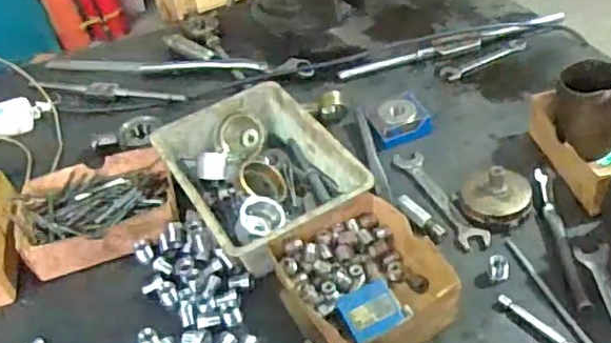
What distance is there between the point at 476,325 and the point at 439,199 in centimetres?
17.1

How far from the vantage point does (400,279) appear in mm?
624

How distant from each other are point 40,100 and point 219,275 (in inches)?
18.57

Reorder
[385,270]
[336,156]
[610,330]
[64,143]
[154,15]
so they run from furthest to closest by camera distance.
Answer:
[154,15], [64,143], [336,156], [385,270], [610,330]

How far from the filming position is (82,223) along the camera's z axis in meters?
0.713

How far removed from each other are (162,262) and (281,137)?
23.1 centimetres

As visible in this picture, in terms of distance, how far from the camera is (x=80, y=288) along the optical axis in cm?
68.2

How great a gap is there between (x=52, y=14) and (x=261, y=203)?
2030 mm

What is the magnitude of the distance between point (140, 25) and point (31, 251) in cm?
208.8

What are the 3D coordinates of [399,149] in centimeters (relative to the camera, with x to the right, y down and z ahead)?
(12.0, -2.7, 77.7)

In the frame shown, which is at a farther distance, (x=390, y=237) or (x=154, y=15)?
(x=154, y=15)

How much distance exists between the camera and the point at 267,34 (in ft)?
3.578

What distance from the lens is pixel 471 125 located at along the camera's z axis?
794 millimetres

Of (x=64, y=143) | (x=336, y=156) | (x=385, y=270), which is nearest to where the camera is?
(x=385, y=270)

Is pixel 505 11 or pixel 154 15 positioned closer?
pixel 505 11

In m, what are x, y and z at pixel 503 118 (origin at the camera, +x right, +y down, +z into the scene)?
(0.271, -0.073, 0.828)

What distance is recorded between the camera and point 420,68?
0.928 m

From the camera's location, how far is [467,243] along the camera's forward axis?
0.654 meters

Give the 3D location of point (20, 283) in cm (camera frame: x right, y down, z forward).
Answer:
(-30.6, 12.1, 69.6)

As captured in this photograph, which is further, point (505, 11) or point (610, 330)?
point (505, 11)

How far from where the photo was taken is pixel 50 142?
0.913 metres

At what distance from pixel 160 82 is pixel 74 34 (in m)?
1.643

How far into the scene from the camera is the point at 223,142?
0.795 meters
